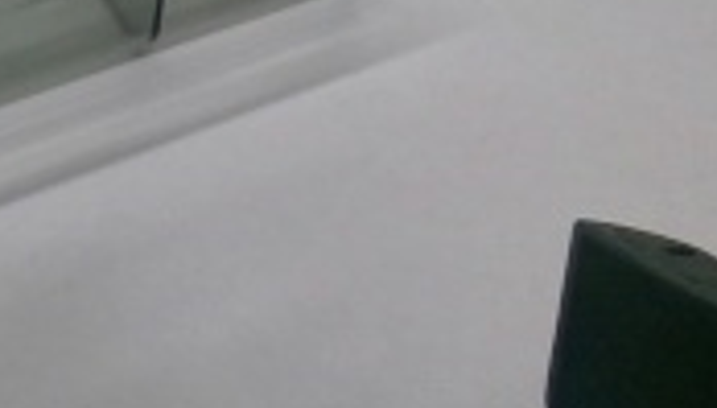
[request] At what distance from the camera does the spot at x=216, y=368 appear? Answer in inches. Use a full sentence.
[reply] The spot at x=216, y=368 lies at roughly 6.8 inches from the camera.
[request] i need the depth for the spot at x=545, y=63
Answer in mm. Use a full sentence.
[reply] The distance between the lens and the spot at x=545, y=63 is 240 millimetres.
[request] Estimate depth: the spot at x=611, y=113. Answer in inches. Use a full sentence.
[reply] In this image, the depth of the spot at x=611, y=113 is roughly 9.3 inches.
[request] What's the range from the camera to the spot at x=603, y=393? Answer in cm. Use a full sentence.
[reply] The spot at x=603, y=393 is at a depth of 10.2 centimetres.
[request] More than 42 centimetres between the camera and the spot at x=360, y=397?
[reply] no
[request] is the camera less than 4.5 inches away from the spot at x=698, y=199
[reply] no
